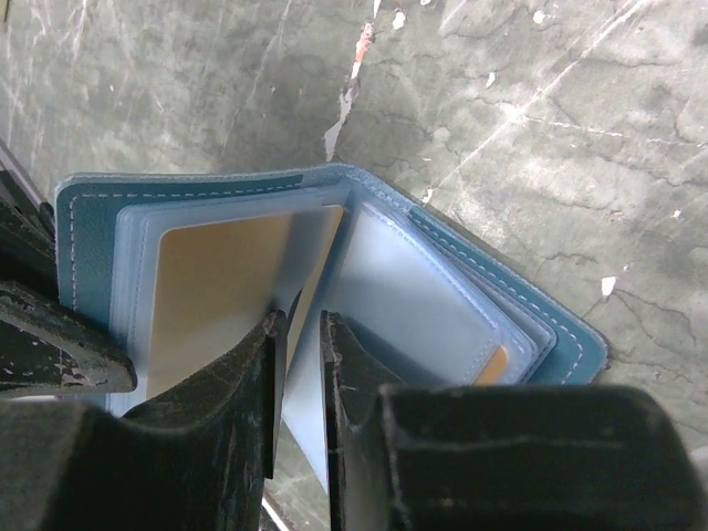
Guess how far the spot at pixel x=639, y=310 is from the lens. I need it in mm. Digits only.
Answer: 102
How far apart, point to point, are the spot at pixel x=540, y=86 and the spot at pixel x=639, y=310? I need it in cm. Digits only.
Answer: 5.1
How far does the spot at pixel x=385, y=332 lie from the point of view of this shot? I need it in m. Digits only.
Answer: 0.137
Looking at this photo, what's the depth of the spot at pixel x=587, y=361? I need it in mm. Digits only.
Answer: 108
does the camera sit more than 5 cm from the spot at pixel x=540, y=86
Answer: Yes.
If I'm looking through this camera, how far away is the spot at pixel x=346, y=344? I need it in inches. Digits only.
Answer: 4.5
